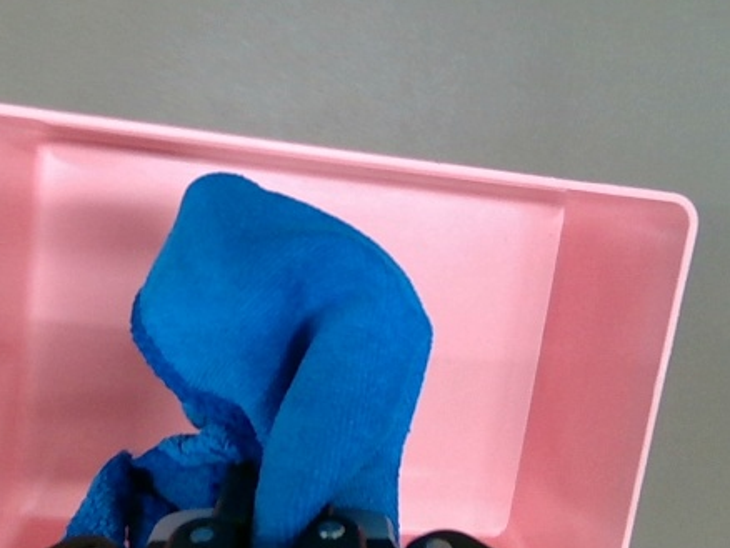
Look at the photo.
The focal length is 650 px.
* **closest between the pink bin @ (620, 345) and the deep blue cloth wad @ (289, 327):** the deep blue cloth wad
* **pixel (617, 245) distance to camera:** 33.4 cm
* **the pink bin @ (620, 345) to the deep blue cloth wad @ (289, 327) straight line:** 23.8 cm
* **direct distance pixel (64, 139)–pixel (627, 64):** 31.4 cm
